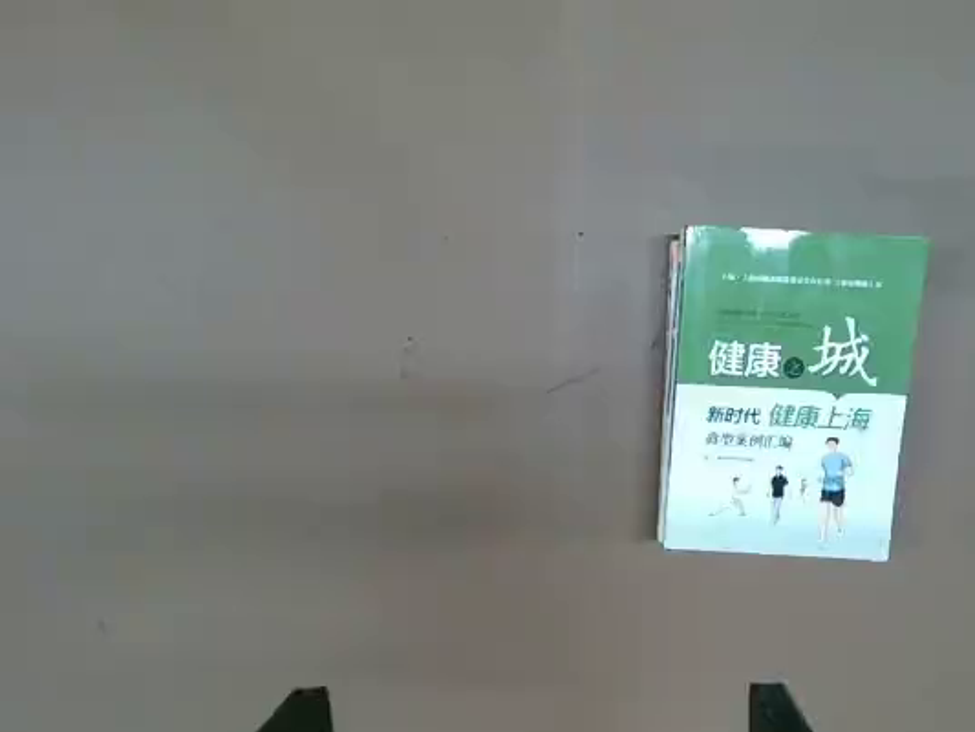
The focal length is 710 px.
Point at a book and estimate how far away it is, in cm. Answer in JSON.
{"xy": [789, 322], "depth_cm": 51.2}
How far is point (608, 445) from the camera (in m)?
0.57
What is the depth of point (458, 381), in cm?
56.0
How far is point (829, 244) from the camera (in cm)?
50.0
